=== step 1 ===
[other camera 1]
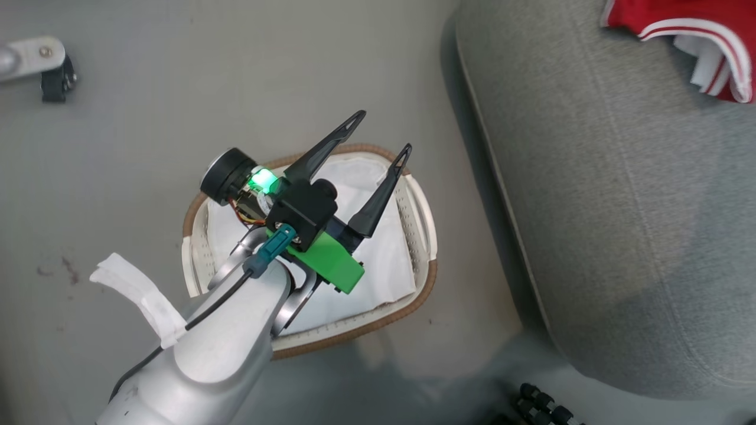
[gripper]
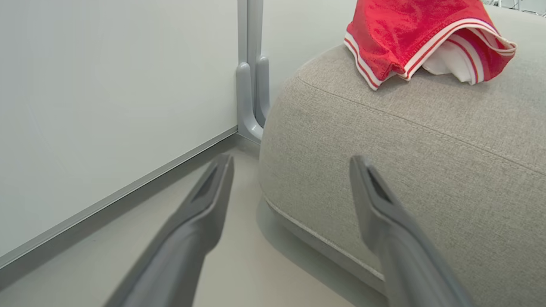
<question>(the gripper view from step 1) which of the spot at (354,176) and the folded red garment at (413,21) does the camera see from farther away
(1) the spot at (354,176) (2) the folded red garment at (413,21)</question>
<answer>(2)</answer>
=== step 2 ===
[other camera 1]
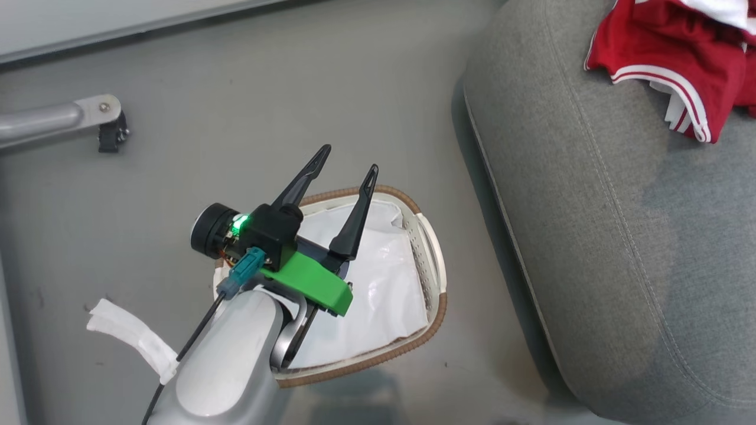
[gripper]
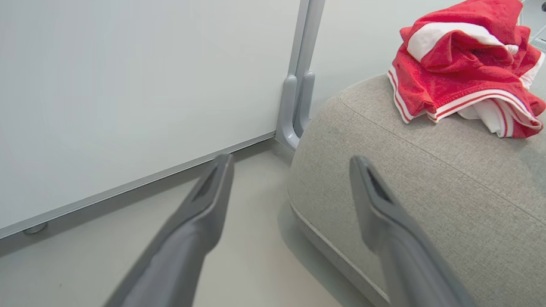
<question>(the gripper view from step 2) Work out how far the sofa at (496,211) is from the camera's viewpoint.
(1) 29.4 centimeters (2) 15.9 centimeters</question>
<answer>(1)</answer>
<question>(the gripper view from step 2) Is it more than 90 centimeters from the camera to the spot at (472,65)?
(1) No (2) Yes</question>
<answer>(1)</answer>
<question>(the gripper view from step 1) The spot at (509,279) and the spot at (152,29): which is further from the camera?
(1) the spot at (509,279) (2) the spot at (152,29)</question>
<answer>(2)</answer>
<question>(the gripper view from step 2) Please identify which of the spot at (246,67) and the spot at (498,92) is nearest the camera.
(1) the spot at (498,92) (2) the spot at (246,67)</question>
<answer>(1)</answer>
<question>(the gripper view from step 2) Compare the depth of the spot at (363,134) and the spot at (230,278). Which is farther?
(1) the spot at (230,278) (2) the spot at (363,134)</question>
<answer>(1)</answer>
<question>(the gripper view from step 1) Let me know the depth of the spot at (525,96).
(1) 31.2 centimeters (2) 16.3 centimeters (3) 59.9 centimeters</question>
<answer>(1)</answer>
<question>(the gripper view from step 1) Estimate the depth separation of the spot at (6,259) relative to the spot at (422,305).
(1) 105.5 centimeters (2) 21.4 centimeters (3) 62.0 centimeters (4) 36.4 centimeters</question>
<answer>(4)</answer>
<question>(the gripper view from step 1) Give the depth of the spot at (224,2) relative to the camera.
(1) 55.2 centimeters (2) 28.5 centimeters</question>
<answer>(1)</answer>
